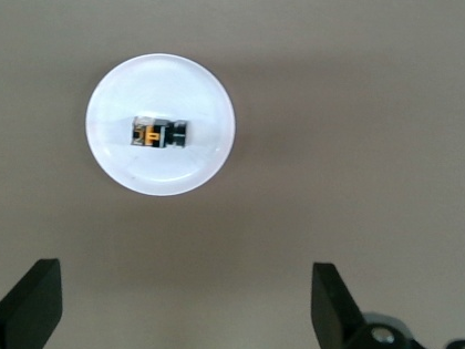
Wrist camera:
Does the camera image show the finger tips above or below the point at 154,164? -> below
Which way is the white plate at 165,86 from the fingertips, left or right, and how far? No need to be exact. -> left 2 inches
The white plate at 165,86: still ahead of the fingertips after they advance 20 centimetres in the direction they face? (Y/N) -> Y
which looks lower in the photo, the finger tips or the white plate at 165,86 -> the finger tips
